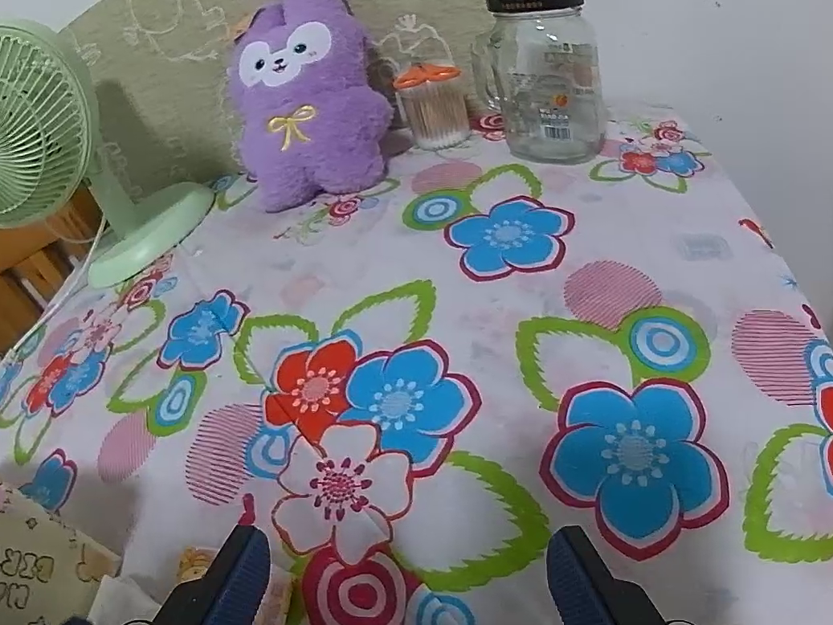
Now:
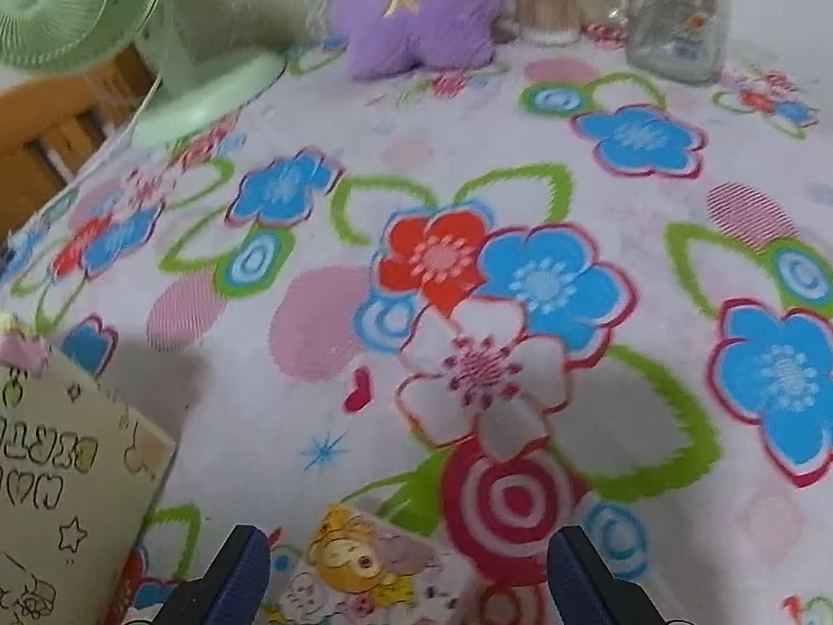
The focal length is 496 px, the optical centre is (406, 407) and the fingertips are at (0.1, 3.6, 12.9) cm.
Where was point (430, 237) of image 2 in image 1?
[308, 371]
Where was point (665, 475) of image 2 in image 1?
[492, 566]
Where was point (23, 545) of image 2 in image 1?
out of view
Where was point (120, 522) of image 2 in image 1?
[75, 619]
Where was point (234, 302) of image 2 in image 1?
[161, 439]
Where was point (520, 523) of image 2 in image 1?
[364, 614]
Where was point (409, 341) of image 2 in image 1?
[286, 468]
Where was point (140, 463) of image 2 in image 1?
[90, 574]
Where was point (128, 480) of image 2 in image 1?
[81, 588]
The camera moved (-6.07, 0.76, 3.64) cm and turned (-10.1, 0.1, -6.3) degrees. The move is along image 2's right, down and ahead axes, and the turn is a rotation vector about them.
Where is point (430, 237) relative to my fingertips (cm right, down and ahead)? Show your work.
Match in image 1: (308, 371)
Lens distortion: small
Corrected for the turn = (308, 371) rotated by (10.1, -0.1, 6.3) degrees = (314, 270)
Disparity in x = 314 - 430 = -116 px
Pixels from centre = 314 - 406 = -92 px
Depth = (focal length × move right - pixels from centre × move ahead) / disparity = (496 × (-6.07) - (-92) × 3.64) / (-116) = (-3010.72 - (-334.88)) / (-116) = -2675.84 / (-116) = 23.1 cm
Right of the camera ≈ 1.2 cm
Down from the camera ≈ -8.3 cm
Offset = (right, down, depth) - fingertips = (1.2, -8.3, 23.1) - (0.1, 3.6, 12.9) = (1.1, -11.9, 10.2) cm
Between the fingers? no
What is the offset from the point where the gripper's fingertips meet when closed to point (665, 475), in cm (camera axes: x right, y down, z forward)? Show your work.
Match in image 1: (492, 566)
Lens distortion: too large to triangulate
Depth by eye ≈ 15.2 cm
Right of the camera ≈ 8.9 cm
Down from the camera ≈ 2.3 cm
Offset = (right, down, depth) - fingertips = (8.9, 2.3, 15.2) - (0.1, 3.6, 12.9) = (8.8, -1.3, 2.3) cm
Between the fingers? no
